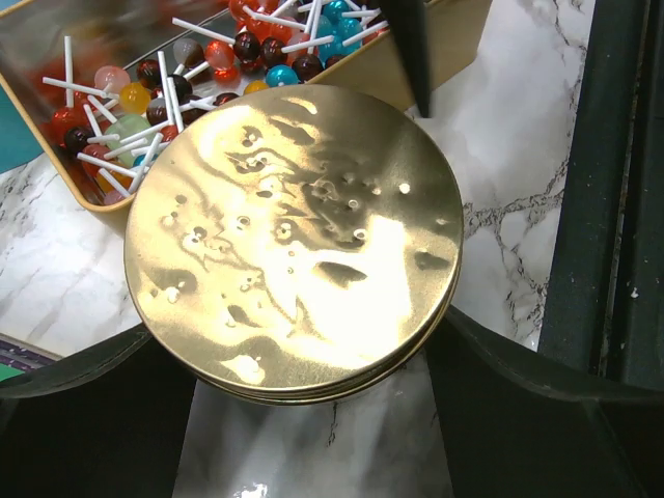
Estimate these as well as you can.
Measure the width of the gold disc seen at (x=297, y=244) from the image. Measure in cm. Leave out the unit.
8.1
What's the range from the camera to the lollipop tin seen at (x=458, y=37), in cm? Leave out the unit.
17.6
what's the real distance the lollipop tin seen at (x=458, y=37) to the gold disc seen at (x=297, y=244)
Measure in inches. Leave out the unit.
5.5
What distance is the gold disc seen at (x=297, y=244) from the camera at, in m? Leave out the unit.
0.093
